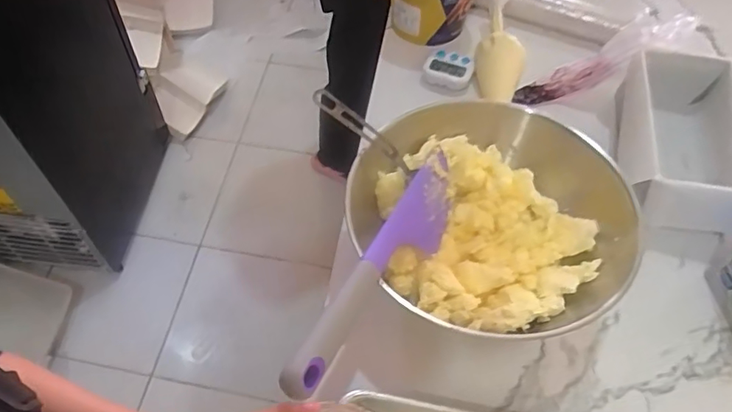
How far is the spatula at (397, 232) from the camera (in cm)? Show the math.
Edges: (444, 168), (291, 399)
Actual size ≈ 24.7 cm
Size in the image = √((444 − 291)² + (399 − 168)²) = 277 px
Focal length ≈ 530 px
Distance from the camera = focal length × actual size ÷ size in the image = 530 × 24.7 ÷ 277 = 47.3 cm
